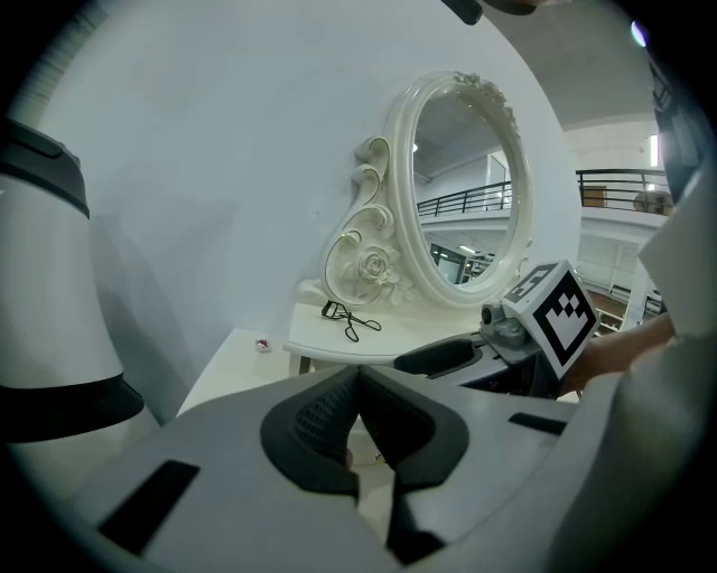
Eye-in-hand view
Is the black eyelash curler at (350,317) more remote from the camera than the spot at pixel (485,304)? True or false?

True.

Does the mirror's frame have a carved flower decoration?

Yes, the frame has a carved flower on it.

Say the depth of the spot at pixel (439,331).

34.6 centimetres.

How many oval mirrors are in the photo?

One

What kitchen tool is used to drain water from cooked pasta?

A colander

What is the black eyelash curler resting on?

The eyelash curler is resting on the white tabletop.

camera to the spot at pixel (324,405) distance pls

7.2 centimetres.

